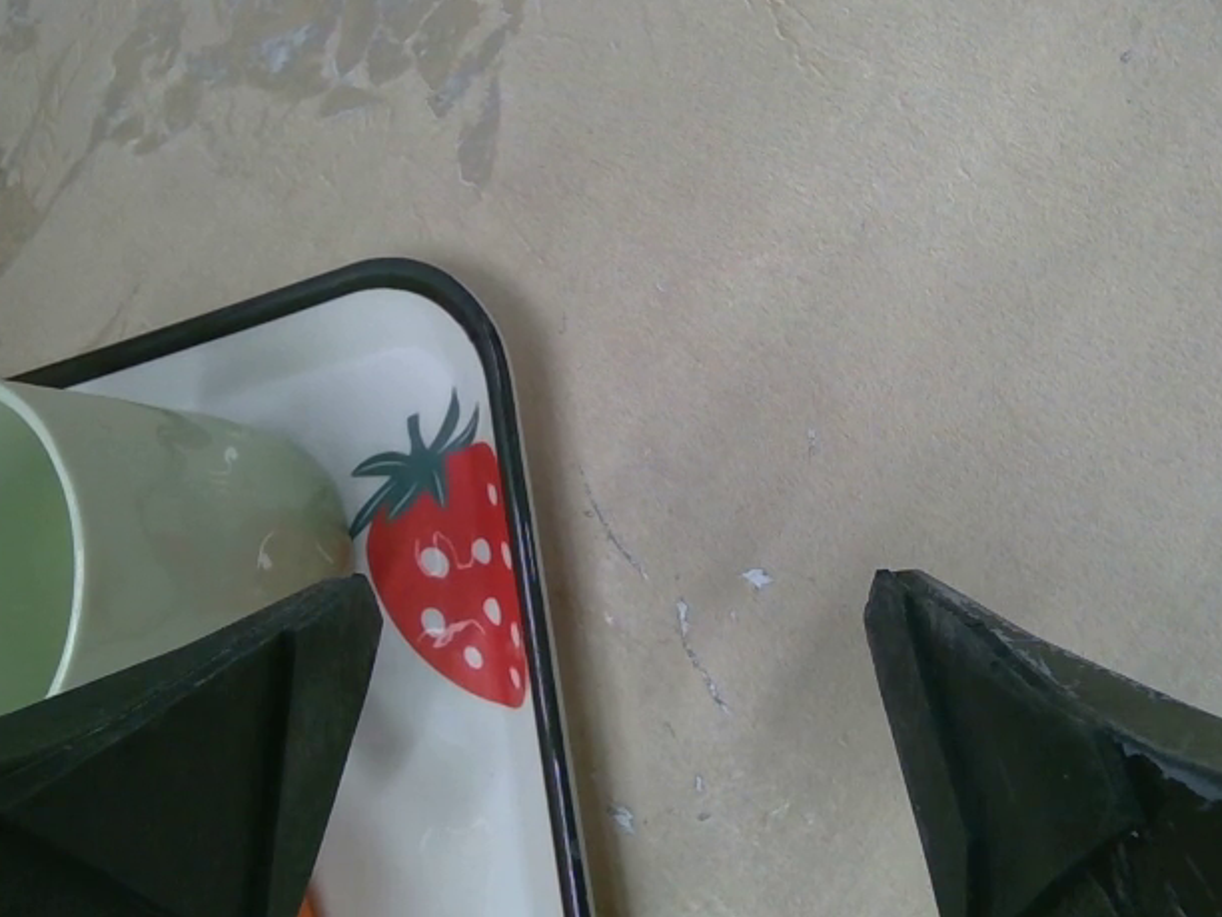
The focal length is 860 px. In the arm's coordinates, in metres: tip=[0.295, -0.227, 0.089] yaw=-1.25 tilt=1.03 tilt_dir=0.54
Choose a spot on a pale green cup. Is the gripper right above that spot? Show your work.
Pale green cup: at (12, 540)
Where the gripper would land: (736, 591)
Gap right in the image: about -0.179 m
Gap up in the image: about 0.013 m
Image right, in the arm's axes = (cos(yaw), sin(yaw)) = (cos(-1.25), sin(-1.25)) = (0.315, -0.949)
Image up, in the arm's axes = (-sin(yaw), cos(yaw)) = (0.949, 0.315)
Move = gap right * image right + gap up * image up = -0.179 * (0.315, -0.949) + 0.013 * (0.949, 0.315) = (-0.044, 0.174) m
Goal = tip + move = (0.295, -0.227) + (-0.044, 0.174) = (0.251, -0.053) m
Length of the move = sqrt((-0.044)^2 + 0.174^2) = 0.179 m
Lined up (within 0.02 m)? 0.179 >= 0.02, so no
